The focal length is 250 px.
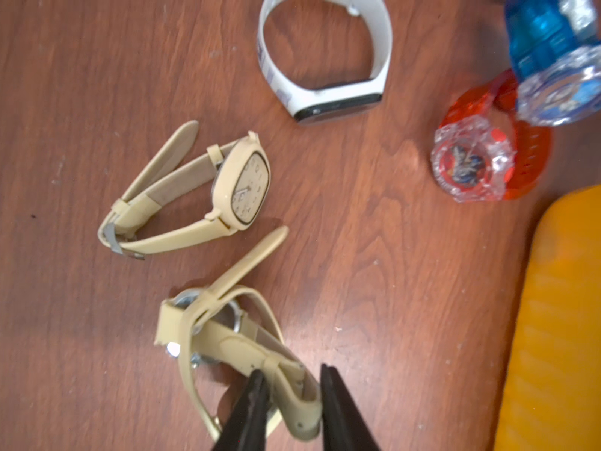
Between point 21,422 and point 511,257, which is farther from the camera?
point 511,257

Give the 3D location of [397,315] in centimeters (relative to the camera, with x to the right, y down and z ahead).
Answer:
(5.9, 5.1, 15.3)

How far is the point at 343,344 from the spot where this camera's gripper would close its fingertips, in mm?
59

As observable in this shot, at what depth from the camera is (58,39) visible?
109mm

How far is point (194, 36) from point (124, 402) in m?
0.170

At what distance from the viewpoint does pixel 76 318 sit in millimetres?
116

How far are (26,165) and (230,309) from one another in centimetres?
10.7

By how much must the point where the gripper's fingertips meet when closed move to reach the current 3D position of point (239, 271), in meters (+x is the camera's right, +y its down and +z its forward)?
(-0.028, -0.031, 0.025)

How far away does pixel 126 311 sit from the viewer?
0.120m

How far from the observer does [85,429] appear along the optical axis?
0.392 ft

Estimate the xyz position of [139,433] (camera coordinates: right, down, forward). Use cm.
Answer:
(-8.2, 9.9, 12.5)

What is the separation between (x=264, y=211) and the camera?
0.430ft

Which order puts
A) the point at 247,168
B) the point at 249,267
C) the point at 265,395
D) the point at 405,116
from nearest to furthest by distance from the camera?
the point at 265,395 → the point at 247,168 → the point at 249,267 → the point at 405,116

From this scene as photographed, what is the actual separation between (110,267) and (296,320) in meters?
0.095

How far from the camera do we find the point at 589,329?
129 millimetres

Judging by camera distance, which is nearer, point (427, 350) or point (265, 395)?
point (265, 395)

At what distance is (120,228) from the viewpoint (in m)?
0.106

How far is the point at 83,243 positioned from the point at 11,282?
1.29 inches

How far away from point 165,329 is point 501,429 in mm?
213

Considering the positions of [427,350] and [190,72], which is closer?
[190,72]

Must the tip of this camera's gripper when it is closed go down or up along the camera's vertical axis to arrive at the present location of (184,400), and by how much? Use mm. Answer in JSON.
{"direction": "down", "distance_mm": 33}

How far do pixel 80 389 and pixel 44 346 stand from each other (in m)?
0.025

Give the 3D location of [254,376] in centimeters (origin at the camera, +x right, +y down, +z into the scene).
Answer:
(-1.5, 4.6, 8.2)

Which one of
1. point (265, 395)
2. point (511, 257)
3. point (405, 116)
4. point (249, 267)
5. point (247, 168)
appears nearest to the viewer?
point (265, 395)

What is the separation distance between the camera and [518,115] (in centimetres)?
13.7

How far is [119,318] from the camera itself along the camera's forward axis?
12.0 centimetres

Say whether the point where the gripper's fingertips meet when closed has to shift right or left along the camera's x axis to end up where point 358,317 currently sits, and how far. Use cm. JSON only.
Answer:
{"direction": "right", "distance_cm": 3.5}
